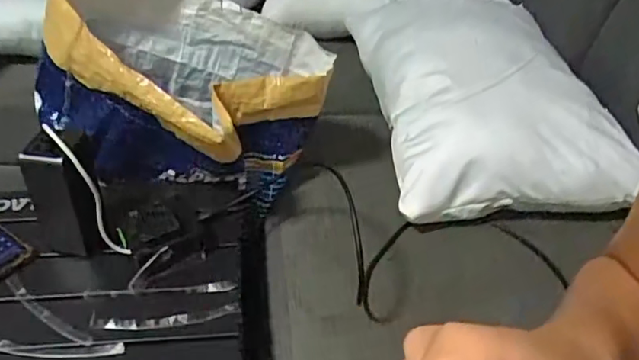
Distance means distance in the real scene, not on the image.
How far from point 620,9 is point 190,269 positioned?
2.381 ft

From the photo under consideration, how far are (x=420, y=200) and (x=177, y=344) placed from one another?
32.2 centimetres

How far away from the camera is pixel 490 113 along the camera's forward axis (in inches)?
28.01

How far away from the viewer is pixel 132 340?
519mm

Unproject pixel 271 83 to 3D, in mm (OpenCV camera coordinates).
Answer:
(-56, -111, 647)

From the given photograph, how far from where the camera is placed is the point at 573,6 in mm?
1044

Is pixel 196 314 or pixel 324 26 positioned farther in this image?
pixel 324 26

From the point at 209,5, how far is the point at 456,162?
14.32 inches

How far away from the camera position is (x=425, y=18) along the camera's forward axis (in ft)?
3.082

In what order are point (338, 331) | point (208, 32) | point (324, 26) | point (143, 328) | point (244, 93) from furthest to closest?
1. point (324, 26)
2. point (208, 32)
3. point (244, 93)
4. point (338, 331)
5. point (143, 328)

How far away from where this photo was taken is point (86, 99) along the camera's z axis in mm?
622

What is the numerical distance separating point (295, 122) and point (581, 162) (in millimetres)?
350

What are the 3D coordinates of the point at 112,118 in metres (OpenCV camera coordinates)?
(-0.233, -0.069, 0.623)

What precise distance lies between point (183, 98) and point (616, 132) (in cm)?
57.9

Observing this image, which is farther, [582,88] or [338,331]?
[582,88]

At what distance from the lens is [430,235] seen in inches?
27.40

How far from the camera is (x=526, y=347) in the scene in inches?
8.26

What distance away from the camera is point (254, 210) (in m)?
0.721

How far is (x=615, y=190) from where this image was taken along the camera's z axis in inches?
27.66

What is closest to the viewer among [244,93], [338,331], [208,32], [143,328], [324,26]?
[143,328]

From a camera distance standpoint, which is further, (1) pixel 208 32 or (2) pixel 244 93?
(1) pixel 208 32

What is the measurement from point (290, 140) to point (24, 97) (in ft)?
1.856

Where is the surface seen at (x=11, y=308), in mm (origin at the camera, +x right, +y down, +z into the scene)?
(-302, 126, 544)
